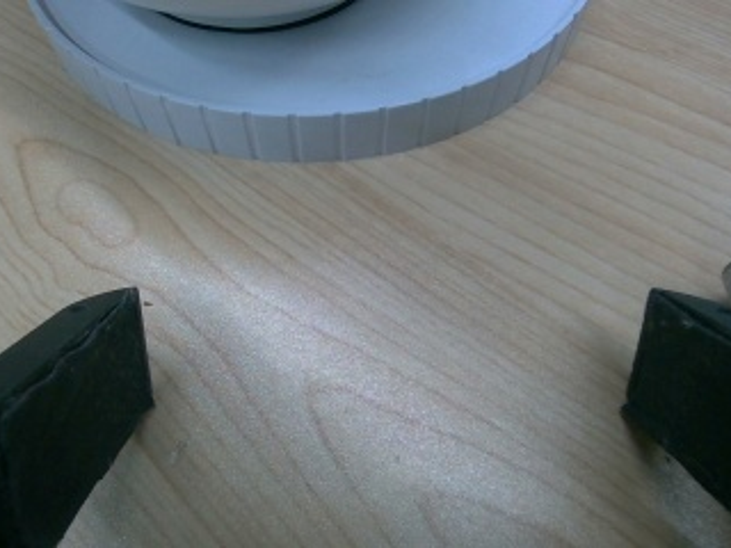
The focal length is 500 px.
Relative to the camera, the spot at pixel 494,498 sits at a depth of 9 cm.
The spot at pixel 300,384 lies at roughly 10 cm from the camera.
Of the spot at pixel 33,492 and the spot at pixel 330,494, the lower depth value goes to the spot at pixel 33,492.
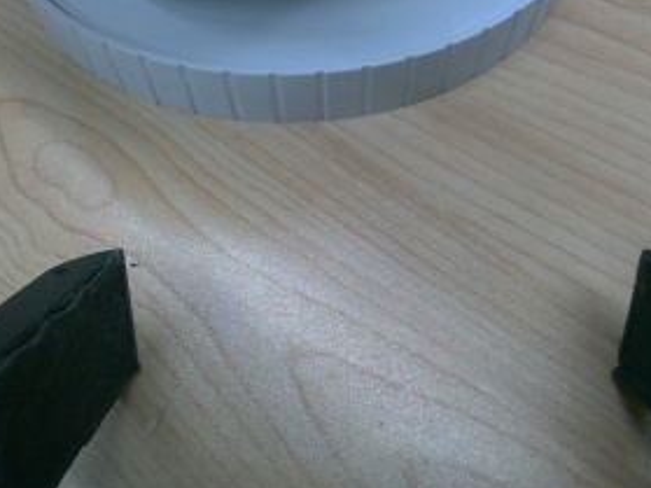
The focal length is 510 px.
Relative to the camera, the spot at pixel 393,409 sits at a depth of 9 cm.
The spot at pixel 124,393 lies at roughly 9 cm from the camera.
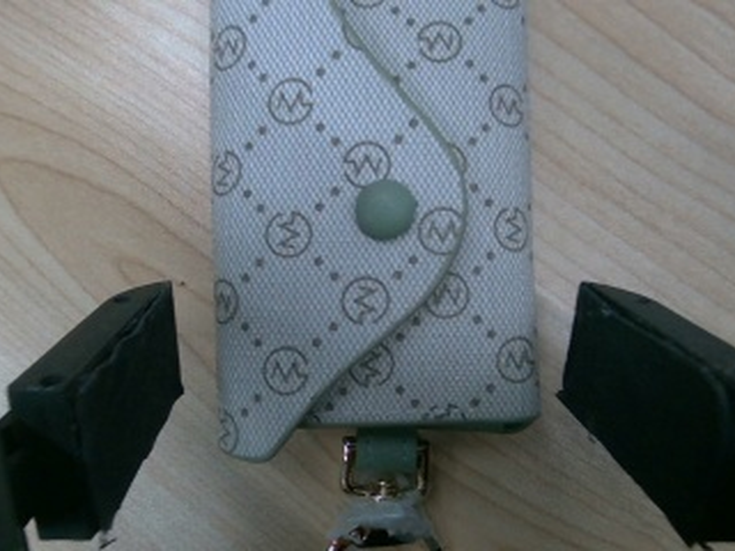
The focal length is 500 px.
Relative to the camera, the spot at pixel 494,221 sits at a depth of 9 cm.
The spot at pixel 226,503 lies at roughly 11 cm from the camera.
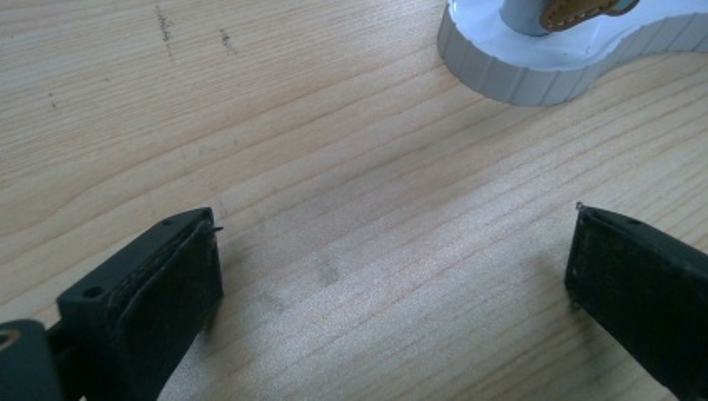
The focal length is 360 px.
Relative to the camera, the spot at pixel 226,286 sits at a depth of 10 cm.
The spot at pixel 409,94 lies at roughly 12 cm from the camera.
